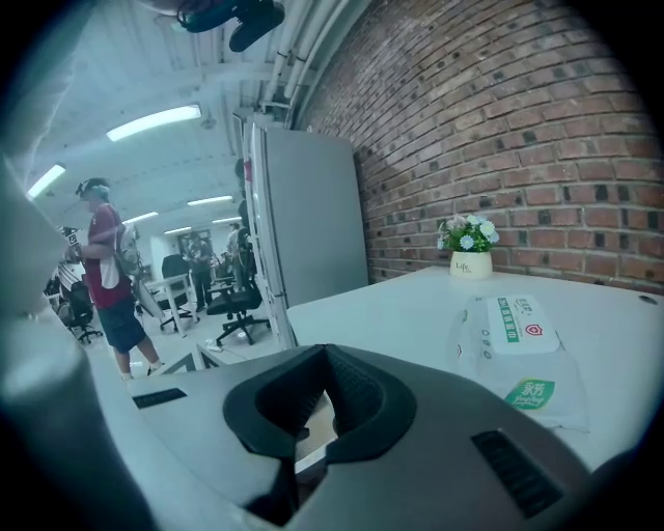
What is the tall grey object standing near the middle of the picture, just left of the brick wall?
It is a tall grey cabinet or fridge.

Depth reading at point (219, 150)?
2.00m

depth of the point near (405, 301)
0.32m

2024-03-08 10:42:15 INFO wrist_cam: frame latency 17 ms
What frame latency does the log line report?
The log line reports a frame latency of 17 ms.

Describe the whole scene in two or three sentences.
This is a wide-angle view of an indoor workspace with a brick wall on the right and a white table in front of it holding flowers and a plastic package. On the left, a person in a dark red top and dark shorts stands in a room with office chairs and bright ceiling lights. The dark jaws of a gripper fill the bottom of the view.

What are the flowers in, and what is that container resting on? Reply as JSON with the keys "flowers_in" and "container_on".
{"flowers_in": "small pale pot", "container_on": "white table"}

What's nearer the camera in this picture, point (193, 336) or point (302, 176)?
point (302, 176)

